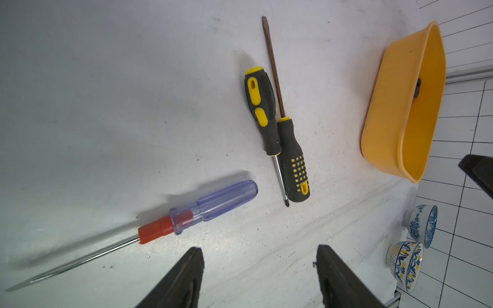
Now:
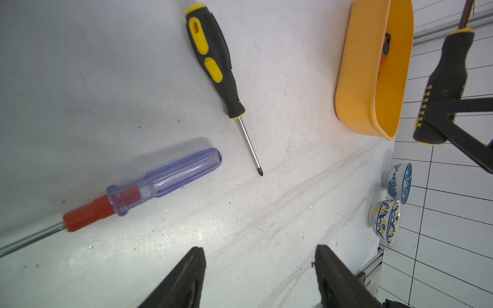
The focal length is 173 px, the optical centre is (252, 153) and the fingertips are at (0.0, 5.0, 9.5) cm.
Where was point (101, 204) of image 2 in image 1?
[165, 223]
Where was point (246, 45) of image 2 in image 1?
[287, 92]
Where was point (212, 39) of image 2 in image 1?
[264, 94]
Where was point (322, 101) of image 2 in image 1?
[349, 139]
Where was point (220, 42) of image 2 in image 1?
[271, 96]
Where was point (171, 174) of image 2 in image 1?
[218, 203]
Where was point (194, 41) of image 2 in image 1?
[249, 94]
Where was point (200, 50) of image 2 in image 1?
[254, 101]
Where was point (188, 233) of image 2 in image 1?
[220, 254]
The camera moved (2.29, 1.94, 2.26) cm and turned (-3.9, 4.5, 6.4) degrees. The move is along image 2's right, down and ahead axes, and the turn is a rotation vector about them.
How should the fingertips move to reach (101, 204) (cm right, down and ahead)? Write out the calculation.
Match in image 1: (165, 223)
Lens distortion: small
Without the rotation = (165, 223) rotated by (3.9, -4.5, -6.4) degrees = (158, 222)
Parallax in x = 158 - 101 = 57 px
Pixels from centre = 158 - 252 = -94 px
Depth = (focal length × move right - pixels from centre × move ahead) / parallax = (173 × 2.29 - (-94) × 2.26) / 57 = (396.17 - (-212.44)) / 57 = 608.61 / 57 = 10.7 cm
Right of the camera ≈ -9.4 cm
Down from the camera ≈ 2.9 cm
Offset = (right, down, depth) - fingertips = (-9.4, 2.9, 10.7) - (0.0, 5.0, 9.5) = (-9.4, -2.1, 1.2) cm
If I closed now, would that point be between the fingertips? no
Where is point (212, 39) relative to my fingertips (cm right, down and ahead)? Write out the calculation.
Match in image 1: (264, 94)
Lens distortion: small
Without the rotation = (264, 94) rotated by (3.9, -4.5, -6.4) degrees = (243, 80)
Parallax in y = 80 - 39 = 41 px
Pixels from centre = 80 - 153 = -73 px
Depth = (focal length × move down - pixels from centre × move ahead) / parallax = (173 × 1.94 - (-73) × 2.26) / 41 = (335.62 - (-164.98)) / 41 = 500.6 / 41 = 12.2 cm
Right of the camera ≈ -2.9 cm
Down from the camera ≈ -7.6 cm
Offset = (right, down, depth) - fingertips = (-2.9, -7.6, 12.2) - (0.0, 5.0, 9.5) = (-2.9, -12.6, 2.7) cm
If I closed now, would that point be between the fingertips? no
